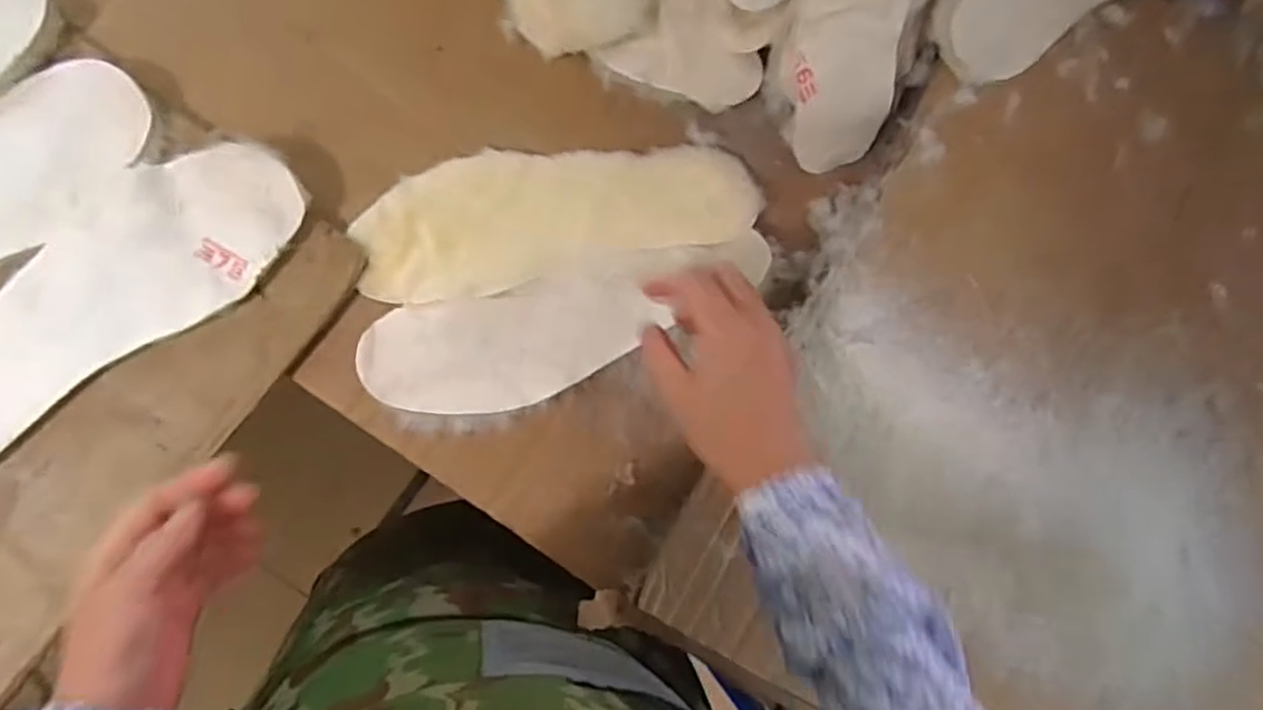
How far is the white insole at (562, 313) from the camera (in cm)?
47.5
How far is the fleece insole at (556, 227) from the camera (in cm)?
47.9
